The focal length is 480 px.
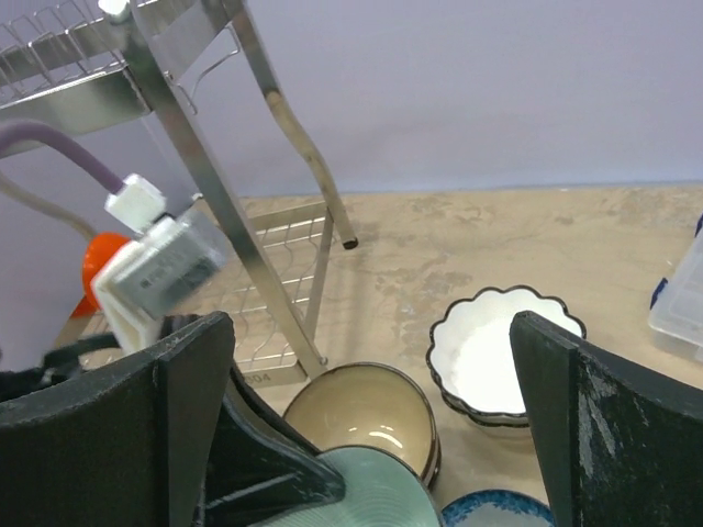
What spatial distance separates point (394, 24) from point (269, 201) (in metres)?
0.390

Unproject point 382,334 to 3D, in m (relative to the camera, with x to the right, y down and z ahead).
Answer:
(0.038, 0.084, 0.564)

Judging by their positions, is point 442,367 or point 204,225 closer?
point 204,225

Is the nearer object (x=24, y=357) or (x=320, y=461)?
(x=320, y=461)

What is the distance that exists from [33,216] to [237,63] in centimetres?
39.5

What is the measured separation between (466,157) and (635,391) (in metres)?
0.674

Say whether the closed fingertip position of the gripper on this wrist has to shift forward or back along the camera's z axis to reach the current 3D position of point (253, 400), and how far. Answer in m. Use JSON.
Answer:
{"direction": "forward", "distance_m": 0.103}

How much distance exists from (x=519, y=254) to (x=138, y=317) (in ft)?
1.625

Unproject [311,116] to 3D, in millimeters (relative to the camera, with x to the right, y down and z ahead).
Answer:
(-63, -235, 775)

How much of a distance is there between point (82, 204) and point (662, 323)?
0.857 meters

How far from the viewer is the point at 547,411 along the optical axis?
117 millimetres

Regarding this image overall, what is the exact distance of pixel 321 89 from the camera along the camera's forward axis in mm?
734

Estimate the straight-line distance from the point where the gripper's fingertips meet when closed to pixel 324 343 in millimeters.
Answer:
444

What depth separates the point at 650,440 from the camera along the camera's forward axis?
72mm

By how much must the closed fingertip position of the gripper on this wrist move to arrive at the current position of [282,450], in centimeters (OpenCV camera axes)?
(-4.2, 7.9, 9.6)

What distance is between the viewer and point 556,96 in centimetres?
60.6

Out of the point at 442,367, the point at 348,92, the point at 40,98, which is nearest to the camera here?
the point at 40,98

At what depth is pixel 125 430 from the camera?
3.47 inches

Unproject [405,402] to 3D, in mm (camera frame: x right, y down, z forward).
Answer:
(45, 113, 384)

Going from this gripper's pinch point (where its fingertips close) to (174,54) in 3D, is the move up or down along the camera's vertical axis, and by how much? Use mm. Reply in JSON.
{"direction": "up", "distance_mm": 168}

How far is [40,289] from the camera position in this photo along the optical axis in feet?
2.522

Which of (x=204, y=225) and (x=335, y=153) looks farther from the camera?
(x=335, y=153)

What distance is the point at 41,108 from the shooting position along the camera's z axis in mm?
316

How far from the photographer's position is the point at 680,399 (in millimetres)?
76

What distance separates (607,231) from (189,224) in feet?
1.759

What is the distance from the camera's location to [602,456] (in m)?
0.088

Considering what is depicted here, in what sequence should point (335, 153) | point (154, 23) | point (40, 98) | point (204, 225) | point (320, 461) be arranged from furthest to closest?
point (335, 153), point (154, 23), point (40, 98), point (320, 461), point (204, 225)
